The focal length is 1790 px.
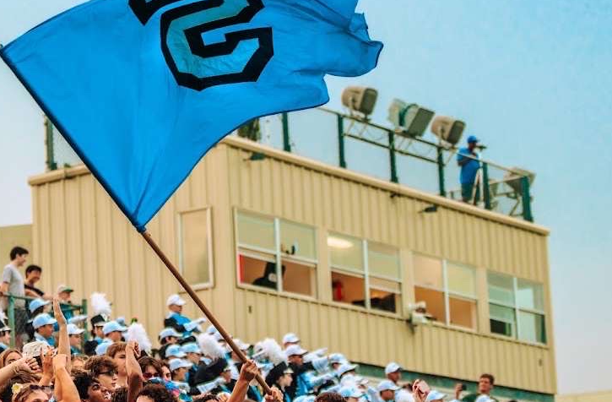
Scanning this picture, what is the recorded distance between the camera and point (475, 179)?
37.1 meters

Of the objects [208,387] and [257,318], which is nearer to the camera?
[208,387]

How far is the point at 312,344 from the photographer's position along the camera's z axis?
3162 cm

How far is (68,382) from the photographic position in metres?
12.1

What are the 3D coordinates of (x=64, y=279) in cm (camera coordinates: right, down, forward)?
(-426, 138, 3148)

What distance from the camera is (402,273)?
3426 cm

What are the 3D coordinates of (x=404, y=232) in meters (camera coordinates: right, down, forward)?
(1.90, 0.61, 34.49)

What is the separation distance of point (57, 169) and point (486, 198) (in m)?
9.82

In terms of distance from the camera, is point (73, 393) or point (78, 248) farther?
point (78, 248)

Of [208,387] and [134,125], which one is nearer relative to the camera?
[134,125]

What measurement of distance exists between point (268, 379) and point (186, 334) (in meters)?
1.30

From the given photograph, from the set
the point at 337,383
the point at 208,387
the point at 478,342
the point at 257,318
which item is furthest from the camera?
the point at 478,342

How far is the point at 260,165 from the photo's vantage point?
3138 cm

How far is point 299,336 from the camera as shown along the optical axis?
31.2m

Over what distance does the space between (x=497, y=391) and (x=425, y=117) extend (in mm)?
5695

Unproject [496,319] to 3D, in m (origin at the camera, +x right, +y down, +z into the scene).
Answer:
(3.93, 2.44, 36.84)

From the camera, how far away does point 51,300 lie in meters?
20.8

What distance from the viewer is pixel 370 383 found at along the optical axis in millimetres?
31480

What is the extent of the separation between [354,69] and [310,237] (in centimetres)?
1887

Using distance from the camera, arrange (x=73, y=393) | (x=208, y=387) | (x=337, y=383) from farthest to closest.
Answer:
1. (x=337, y=383)
2. (x=208, y=387)
3. (x=73, y=393)

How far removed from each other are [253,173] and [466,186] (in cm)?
698

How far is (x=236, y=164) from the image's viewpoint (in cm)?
3086

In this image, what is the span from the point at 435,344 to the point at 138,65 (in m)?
22.4
